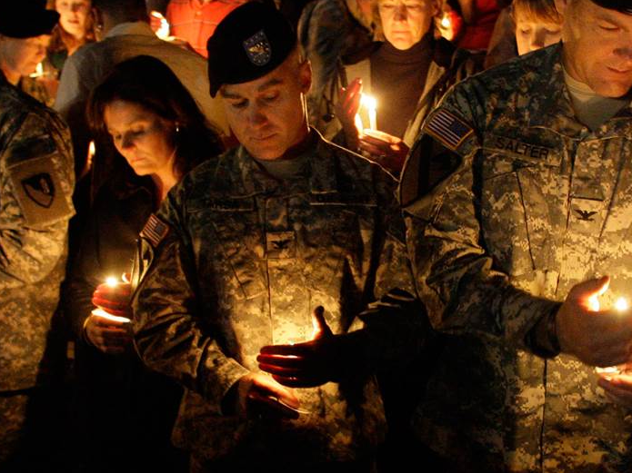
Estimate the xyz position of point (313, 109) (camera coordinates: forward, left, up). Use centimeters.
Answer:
(459, 1, 66)

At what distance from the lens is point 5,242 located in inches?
128

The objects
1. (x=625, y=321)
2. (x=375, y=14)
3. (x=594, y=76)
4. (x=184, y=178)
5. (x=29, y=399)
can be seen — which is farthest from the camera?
(x=375, y=14)

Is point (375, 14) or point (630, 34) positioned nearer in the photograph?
point (630, 34)

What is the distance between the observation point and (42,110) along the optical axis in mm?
3442

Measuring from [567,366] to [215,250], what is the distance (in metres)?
1.10

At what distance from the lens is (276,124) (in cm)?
264

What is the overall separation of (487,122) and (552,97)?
178 mm

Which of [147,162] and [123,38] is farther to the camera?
[123,38]

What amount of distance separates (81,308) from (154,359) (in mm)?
802

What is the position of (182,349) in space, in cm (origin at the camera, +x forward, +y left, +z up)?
(261, 40, -34)

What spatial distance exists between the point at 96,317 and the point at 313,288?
30.8 inches

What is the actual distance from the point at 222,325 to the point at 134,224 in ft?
2.54

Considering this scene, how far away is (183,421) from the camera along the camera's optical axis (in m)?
2.83

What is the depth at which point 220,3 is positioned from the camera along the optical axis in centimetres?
614

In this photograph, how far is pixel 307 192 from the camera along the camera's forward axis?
2664 mm

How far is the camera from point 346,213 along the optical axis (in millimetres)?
2665

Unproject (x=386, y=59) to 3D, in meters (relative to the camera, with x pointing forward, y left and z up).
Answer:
(4.26, -0.35, 0.86)

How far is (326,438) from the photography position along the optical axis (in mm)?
2660

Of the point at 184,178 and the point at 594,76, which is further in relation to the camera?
the point at 184,178

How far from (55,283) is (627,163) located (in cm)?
227

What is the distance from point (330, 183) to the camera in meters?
2.67

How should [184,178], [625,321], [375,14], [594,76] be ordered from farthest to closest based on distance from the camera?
[375,14], [184,178], [594,76], [625,321]
